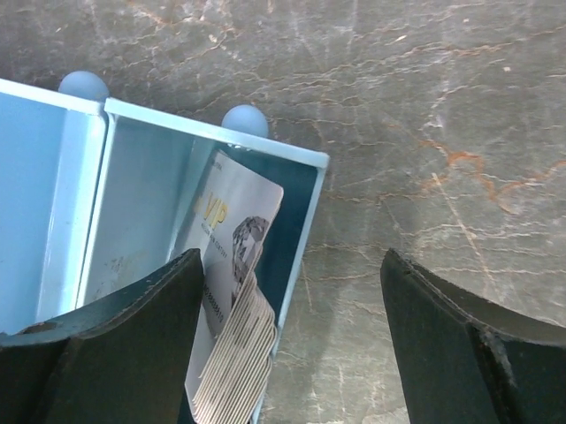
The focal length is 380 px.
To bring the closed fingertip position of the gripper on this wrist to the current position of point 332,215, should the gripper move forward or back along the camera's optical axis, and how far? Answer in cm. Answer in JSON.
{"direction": "forward", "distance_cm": 4.4}

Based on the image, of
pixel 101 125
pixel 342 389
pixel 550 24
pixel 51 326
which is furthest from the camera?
pixel 342 389

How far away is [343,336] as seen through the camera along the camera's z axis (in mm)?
201

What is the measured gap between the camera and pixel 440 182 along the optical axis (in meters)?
0.183

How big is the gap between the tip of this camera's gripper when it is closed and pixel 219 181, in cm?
4.5

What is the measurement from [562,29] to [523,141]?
2.02 inches

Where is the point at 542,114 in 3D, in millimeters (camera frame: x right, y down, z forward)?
(120, -45, 171)

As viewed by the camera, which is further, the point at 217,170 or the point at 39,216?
the point at 39,216

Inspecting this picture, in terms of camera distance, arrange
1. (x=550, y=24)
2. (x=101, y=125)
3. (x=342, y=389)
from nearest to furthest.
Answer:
(x=101, y=125), (x=550, y=24), (x=342, y=389)

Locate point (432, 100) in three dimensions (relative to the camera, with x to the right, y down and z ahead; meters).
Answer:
(0.071, -0.053, 0.179)

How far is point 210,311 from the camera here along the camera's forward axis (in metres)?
0.136

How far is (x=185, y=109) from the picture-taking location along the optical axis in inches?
7.90

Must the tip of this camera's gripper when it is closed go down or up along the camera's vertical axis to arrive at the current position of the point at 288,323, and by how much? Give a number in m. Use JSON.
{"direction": "down", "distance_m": 0.043}

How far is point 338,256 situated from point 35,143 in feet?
0.524

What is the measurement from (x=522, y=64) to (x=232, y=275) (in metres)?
0.160

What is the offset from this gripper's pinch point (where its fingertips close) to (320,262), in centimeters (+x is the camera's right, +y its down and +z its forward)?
(1.6, 0.9, 4.8)

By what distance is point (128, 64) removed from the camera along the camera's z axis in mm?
203

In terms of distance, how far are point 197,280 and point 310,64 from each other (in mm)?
117

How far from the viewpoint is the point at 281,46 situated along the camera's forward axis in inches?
7.41

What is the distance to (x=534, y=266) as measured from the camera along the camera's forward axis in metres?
0.180

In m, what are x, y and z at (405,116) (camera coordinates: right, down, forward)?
(0.059, -0.046, 0.182)

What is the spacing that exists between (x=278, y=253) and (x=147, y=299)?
4.7cm

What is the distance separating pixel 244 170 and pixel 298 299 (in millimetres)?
87

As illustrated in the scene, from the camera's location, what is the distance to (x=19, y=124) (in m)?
0.177

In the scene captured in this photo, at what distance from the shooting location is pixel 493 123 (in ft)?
0.576

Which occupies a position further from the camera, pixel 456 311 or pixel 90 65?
pixel 90 65

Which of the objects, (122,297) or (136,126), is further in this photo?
(136,126)
